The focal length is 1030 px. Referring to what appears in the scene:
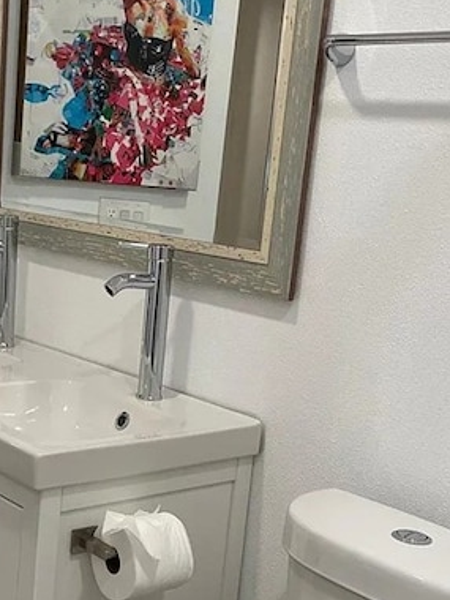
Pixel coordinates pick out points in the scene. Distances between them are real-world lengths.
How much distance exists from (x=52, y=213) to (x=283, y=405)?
75 cm

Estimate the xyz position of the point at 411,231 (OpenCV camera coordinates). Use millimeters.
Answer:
(272, -98, 1572)

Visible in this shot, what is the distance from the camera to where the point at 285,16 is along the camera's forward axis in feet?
5.69

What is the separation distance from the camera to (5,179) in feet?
7.60

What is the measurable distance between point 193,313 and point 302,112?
1.37 feet

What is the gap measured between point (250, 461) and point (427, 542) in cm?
47

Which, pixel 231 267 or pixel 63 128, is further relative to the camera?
pixel 63 128

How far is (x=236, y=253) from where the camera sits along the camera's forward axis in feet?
5.95

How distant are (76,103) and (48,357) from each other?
52 centimetres

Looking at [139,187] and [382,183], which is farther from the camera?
[139,187]

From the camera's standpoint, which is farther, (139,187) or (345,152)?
(139,187)

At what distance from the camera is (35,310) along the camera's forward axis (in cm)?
226

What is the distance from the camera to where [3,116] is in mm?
2316

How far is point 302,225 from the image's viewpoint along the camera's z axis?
67.7 inches

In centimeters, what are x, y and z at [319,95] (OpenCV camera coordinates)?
(15, -32, 170)

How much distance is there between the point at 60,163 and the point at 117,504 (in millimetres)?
884

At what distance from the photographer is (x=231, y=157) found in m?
1.84

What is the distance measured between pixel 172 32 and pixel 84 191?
0.38m

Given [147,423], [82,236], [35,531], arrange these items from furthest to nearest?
[82,236] > [147,423] > [35,531]

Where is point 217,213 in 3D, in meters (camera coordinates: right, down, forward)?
(-0.02, -0.15, 1.86)

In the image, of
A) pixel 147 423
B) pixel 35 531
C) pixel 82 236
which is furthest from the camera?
pixel 82 236

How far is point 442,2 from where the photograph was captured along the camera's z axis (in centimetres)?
154

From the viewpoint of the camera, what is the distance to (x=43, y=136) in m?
2.23
